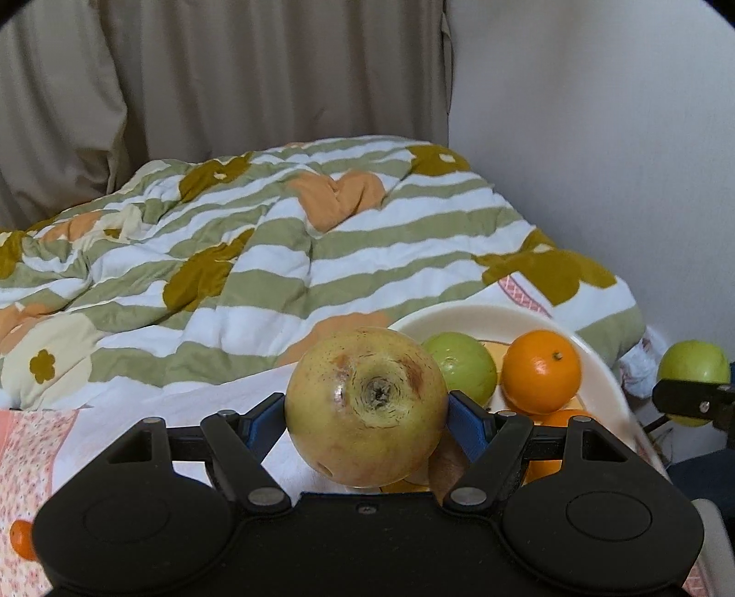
Counting pixel columns from the left edge, does the small orange fruit @ (x=542, y=368) come after the middle column? -> yes
In photo terms, if a rope tied to the small orange fruit @ (x=542, y=368) is pulled leftwards, does the small orange fruit @ (x=542, y=368) move away from the centre or toward the centre? -> toward the centre
